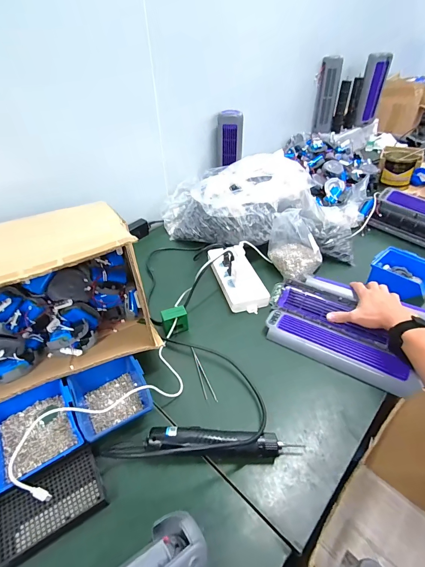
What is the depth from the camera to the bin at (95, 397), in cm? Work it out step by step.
Opposite edges: (74, 416), (148, 390)
Physical size across the line of sight ~ 13.6 cm
Size in the image = sqrt((148 - 74)**2 + (416 - 390)**2) = 78 px
Focal length ~ 300 px
Distance from the camera = focal length * physical size / size in the image = 300 * 13.6 / 78 = 52.3 cm
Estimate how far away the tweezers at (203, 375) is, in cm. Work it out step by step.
Opposite edges: (193, 348), (214, 400)
Physical size across the line of sight ~ 10.7 cm
Size in the image = sqrt((214 - 193)**2 + (400 - 348)**2) = 56 px
Distance from the camera = focal length * physical size / size in the image = 300 * 10.7 / 56 = 57.3 cm
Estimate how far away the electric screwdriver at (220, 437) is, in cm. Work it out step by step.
Opposite edges: (147, 436), (303, 448)
Physical size across the line of sight ~ 24.3 cm
Size in the image = sqrt((303 - 147)**2 + (448 - 436)**2) = 156 px
Distance from the camera = focal length * physical size / size in the image = 300 * 24.3 / 156 = 46.7 cm
